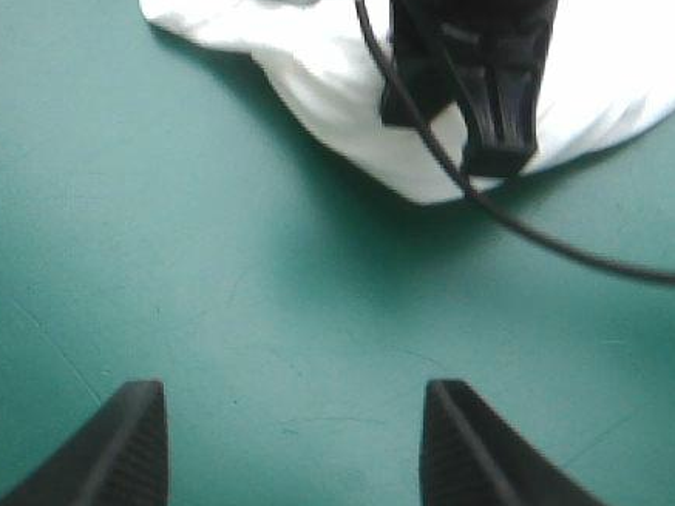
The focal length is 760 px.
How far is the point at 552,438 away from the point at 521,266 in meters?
0.09

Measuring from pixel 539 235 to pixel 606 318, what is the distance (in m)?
0.05

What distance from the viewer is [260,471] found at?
0.38 metres

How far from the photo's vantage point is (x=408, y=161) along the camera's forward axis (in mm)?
419

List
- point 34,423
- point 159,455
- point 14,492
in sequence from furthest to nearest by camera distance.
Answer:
point 34,423, point 159,455, point 14,492

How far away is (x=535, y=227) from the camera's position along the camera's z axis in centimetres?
42.2

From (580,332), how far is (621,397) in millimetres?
37

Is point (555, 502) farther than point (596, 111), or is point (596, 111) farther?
point (596, 111)

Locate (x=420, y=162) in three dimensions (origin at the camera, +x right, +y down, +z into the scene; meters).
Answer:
(0.045, -0.049, 0.419)

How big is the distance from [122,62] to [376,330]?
8.63 inches

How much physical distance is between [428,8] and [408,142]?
0.394ft

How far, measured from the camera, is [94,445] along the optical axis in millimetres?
93

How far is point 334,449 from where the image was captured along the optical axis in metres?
0.39

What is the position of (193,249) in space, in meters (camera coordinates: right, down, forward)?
(-0.079, -0.002, 0.413)

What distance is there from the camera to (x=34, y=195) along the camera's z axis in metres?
0.42

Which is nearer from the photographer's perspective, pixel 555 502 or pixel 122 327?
pixel 555 502

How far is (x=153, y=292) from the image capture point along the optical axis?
1.332ft

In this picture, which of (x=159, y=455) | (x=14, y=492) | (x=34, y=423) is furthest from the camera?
(x=34, y=423)

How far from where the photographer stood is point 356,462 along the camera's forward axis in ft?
1.26

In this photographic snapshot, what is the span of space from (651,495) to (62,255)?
0.32m

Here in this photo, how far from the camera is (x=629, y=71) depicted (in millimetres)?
436

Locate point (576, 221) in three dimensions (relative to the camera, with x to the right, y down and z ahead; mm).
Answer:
(129, -17, 424)

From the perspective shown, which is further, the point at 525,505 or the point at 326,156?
the point at 326,156
